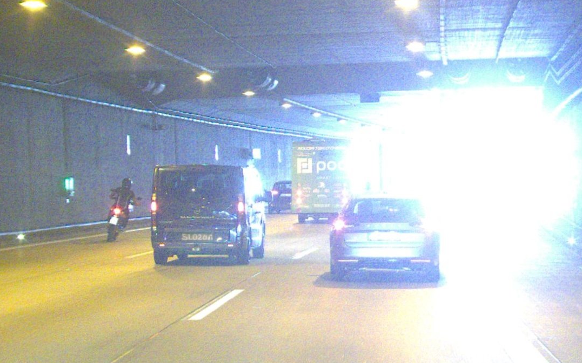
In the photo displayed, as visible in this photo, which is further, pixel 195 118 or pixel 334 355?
pixel 195 118

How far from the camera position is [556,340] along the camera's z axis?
18.5m

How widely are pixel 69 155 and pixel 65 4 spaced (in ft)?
79.3

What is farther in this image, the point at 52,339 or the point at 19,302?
the point at 19,302

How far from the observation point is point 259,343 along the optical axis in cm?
1807

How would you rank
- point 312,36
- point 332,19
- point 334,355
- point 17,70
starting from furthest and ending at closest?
point 17,70 > point 312,36 > point 332,19 > point 334,355

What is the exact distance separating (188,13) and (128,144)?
2849cm

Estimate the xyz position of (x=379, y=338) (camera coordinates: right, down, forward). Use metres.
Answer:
(0.89, 1.59, 18.69)

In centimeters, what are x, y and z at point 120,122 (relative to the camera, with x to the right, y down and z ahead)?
(-591, -206, 6472)

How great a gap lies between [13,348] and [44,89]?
36.8 metres

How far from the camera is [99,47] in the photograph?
45.5m

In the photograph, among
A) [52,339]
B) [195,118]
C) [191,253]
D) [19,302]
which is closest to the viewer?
[52,339]

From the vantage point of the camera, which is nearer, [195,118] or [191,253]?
[191,253]

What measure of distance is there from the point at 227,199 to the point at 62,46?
37.7 ft

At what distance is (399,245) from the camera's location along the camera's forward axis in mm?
28447

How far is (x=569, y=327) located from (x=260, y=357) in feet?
15.2

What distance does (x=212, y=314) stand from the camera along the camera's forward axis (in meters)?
22.1

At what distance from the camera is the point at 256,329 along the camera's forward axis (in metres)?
19.6

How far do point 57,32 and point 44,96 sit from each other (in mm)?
13001

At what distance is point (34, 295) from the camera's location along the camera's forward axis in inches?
1006

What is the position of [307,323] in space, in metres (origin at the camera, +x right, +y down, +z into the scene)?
(0.18, 1.57, 20.51)

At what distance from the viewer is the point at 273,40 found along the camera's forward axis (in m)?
45.3

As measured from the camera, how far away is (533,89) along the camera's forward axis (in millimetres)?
76109
